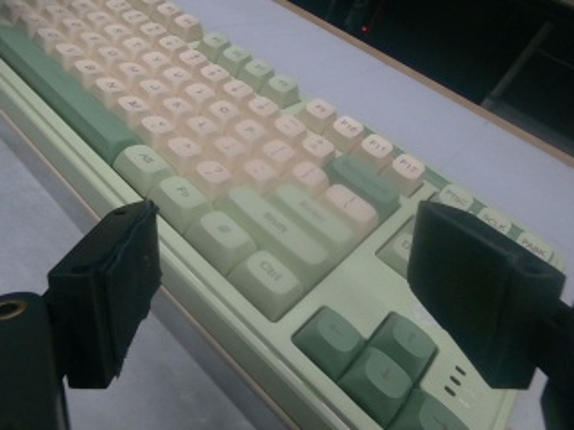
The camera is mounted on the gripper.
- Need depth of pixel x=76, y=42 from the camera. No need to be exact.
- It's about 208 millimetres away.
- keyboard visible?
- Yes
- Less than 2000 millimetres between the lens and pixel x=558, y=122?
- Yes
